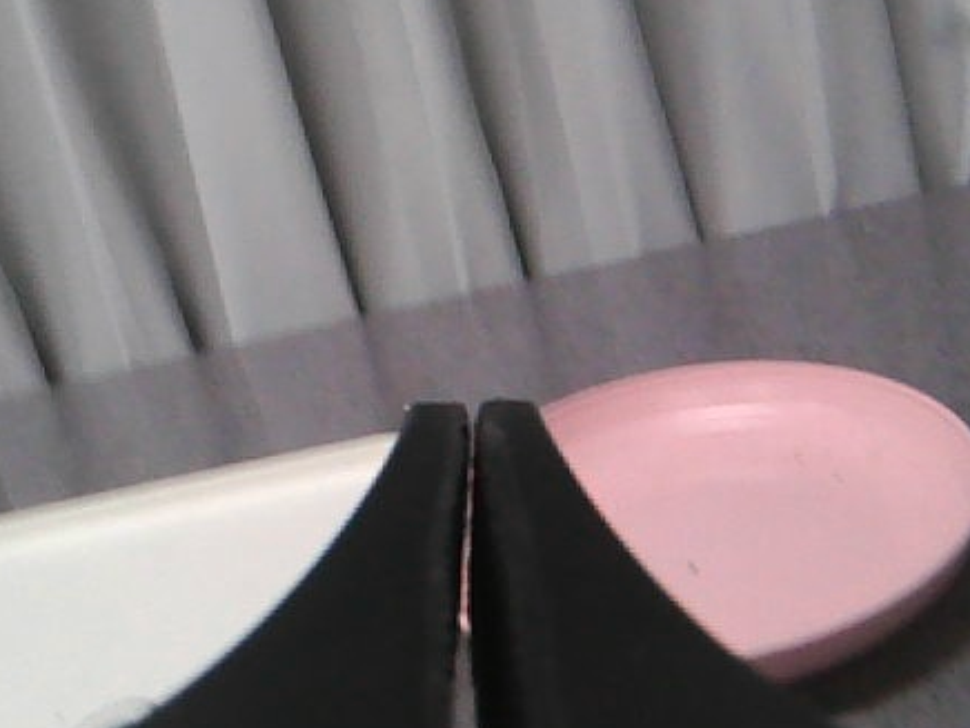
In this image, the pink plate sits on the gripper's right.
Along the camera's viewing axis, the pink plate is 41 cm out.
